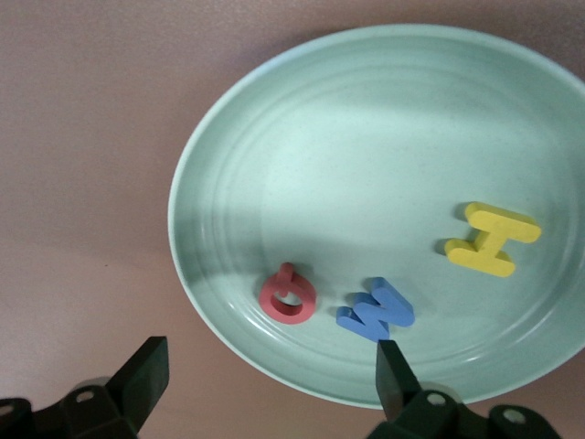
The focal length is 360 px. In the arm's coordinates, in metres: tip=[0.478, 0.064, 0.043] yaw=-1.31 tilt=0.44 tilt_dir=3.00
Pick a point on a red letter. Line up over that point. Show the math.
Red letter: pixel (290, 294)
Where the gripper would land: (291, 293)
Offset right in the image: about 0.000 m
Offset up in the image: about -0.001 m
Image right, in the arm's axes = (cos(yaw), sin(yaw)) = (cos(-1.31), sin(-1.31)) = (0.258, -0.966)
Image up, in the arm's axes = (-sin(yaw), cos(yaw)) = (0.966, 0.258)
Move = offset right * image right + offset up * image up = 0.000 * (0.258, -0.966) + (-0.001) * (0.966, 0.258) = (-0.001, 0.000) m
New position = tip + move = (0.478, 0.064) + (-0.001, 0.000) = (0.477, 0.064) m
Length of the move = sqrt((-0.001)^2 + 0.000^2) = 0.001 m
Lined up already (within 0.02 m)? 0.001 < 0.02, so yes
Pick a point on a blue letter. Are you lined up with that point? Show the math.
Blue letter: pixel (377, 310)
Where the gripper would land: (291, 293)
Offset right in the image: about 0.049 m
Offset up in the image: about -0.001 m
Image right, in the arm's axes = (cos(yaw), sin(yaw)) = (cos(-1.31), sin(-1.31)) = (0.258, -0.966)
Image up, in the arm's axes = (-sin(yaw), cos(yaw)) = (0.966, 0.258)
Move = offset right * image right + offset up * image up = 0.049 * (0.258, -0.966) + (-0.001) * (0.966, 0.258) = (0.012, -0.048) m
New position = tip + move = (0.478, 0.064) + (0.012, -0.048) = (0.490, 0.016) m
Length of the move = sqrt(0.012^2 + (-0.048)^2) = 0.049 m
Lined up (within 0.02 m)? 0.049 >= 0.02, so no
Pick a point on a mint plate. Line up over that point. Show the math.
Mint plate: pixel (366, 137)
Where the gripper would land: (291, 293)
Offset right in the image: about 0.036 m
Offset up in the image: about 0.092 m
Image right, in the arm's axes = (cos(yaw), sin(yaw)) = (cos(-1.31), sin(-1.31)) = (0.258, -0.966)
Image up, in the arm's axes = (-sin(yaw), cos(yaw)) = (0.966, 0.258)
Move = offset right * image right + offset up * image up = 0.036 * (0.258, -0.966) + 0.092 * (0.966, 0.258) = (0.098, -0.011) m
New position = tip + move = (0.478, 0.064) + (0.098, -0.011) = (0.576, 0.053) m
Length of the move = sqrt(0.098^2 + (-0.011)^2) = 0.099 m
Lined up already (within 0.02 m)? 0.099 >= 0.02, so no
